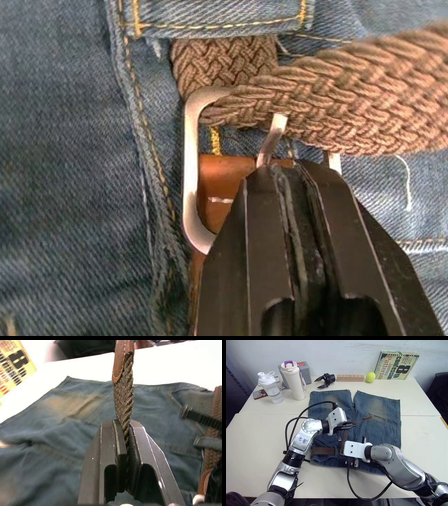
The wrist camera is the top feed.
1. Guess how far the silver buckle seen at (x=194, y=175) is from the lens. Give it in cm. Answer in a sentence.
Its depth is about 9.2 centimeters.
2. Give me the depth of the spot at pixel (x=92, y=186). Give it in cm. Tell me briefly.
Roughly 9.5 centimeters from the viewpoint.
3. How far does the spot at pixel (x=181, y=8) lie from the point of view of this shot in cm? Tell me briefly.
Looks like 10.2 centimeters.
4. Please tell me the depth of the spot at pixel (x=93, y=185) as seen from the camera. Give it in cm. Tell me briefly.
Close to 9.5 centimeters.
5. Please compute the straight-line distance between the spot at pixel (x=318, y=21) and the silver buckle seen at (x=194, y=175). Give it in cm. Tell me briefly.
Close to 6.3 centimeters.
6. Estimate the distance from the camera to the spot at pixel (x=318, y=21). Give it in cm. Tell me briefly.
About 11.6 centimeters.
7. Is the spot at pixel (x=68, y=80) nearer than 6 centimeters to the camera or not?
No.
